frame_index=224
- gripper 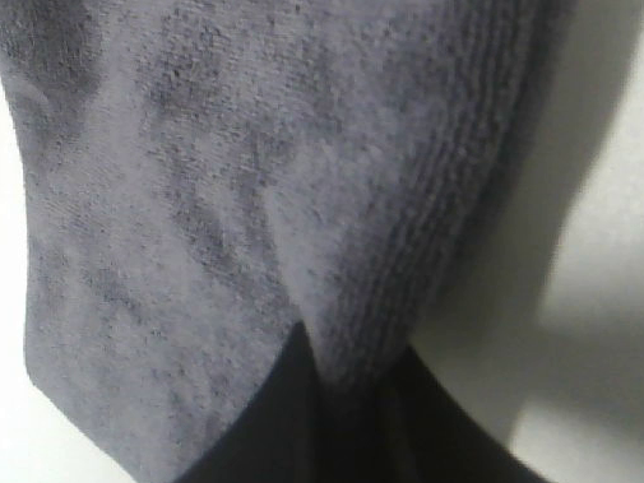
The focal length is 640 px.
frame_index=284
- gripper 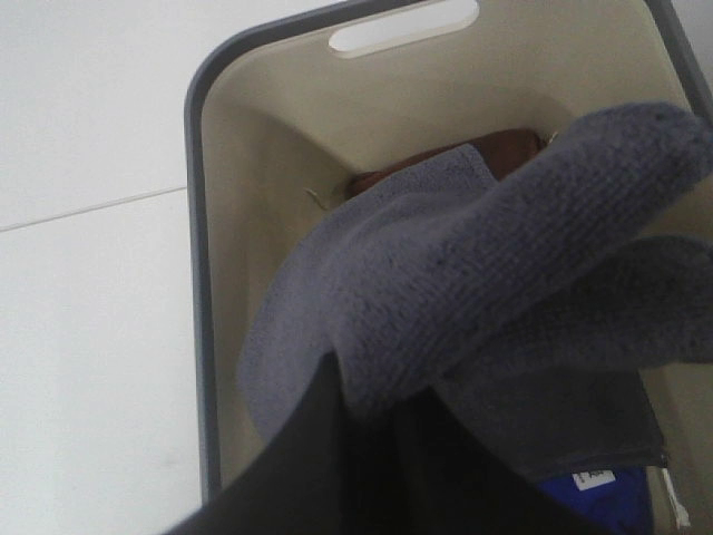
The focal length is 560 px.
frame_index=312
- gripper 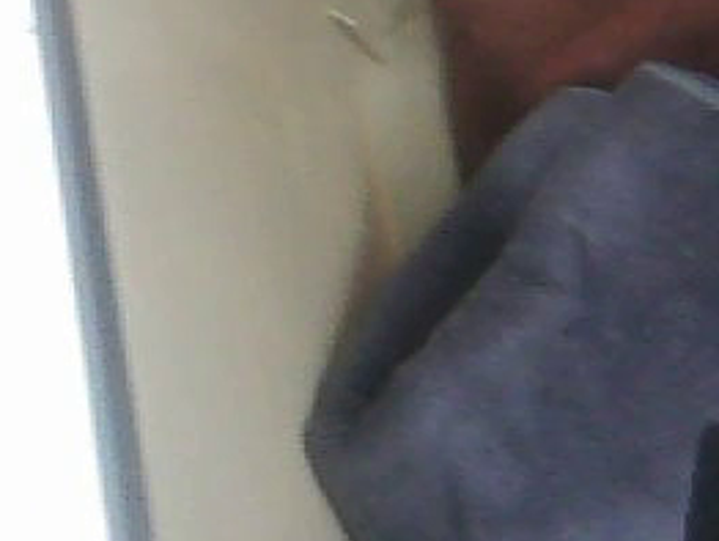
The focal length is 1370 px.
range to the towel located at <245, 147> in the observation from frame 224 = 11.5 centimeters.
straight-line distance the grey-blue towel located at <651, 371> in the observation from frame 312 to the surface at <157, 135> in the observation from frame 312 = 14.1 centimeters.
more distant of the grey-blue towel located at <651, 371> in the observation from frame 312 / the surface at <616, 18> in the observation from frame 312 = The surface at <616, 18> in the observation from frame 312.
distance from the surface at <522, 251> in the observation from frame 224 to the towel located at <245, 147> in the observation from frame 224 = 5.1 centimeters.
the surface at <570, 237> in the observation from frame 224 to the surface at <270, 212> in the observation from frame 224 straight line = 5.0 centimeters.
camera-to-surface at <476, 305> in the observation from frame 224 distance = 10.7 centimeters.
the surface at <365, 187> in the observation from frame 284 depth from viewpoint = 46.2 centimeters.
